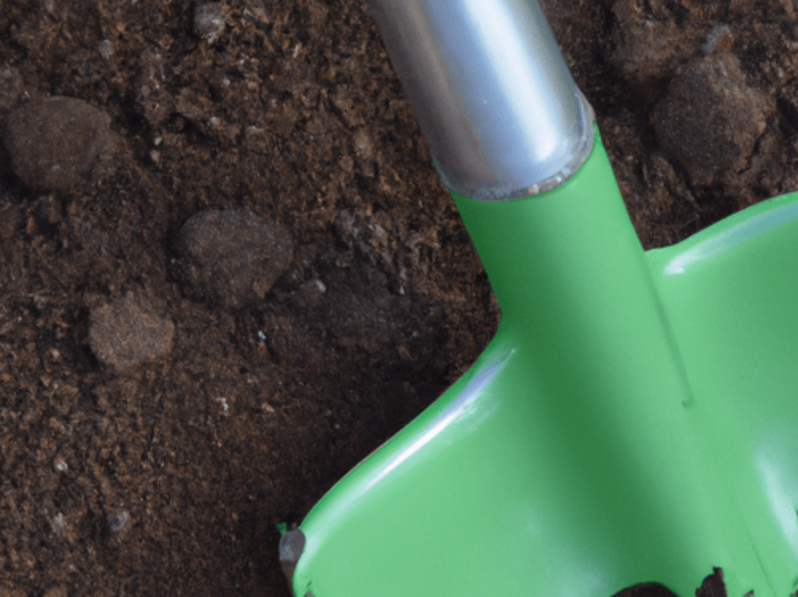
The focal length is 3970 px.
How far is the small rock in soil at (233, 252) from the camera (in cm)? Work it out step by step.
Endpoints: (173, 253), (293, 253)
Actual size ~ 3.1 cm
Size in the image = 293 - 173 = 120 px
Depth = focal length * actual size / size in the image = 3970 * 3.1 / 120 = 102.6 cm
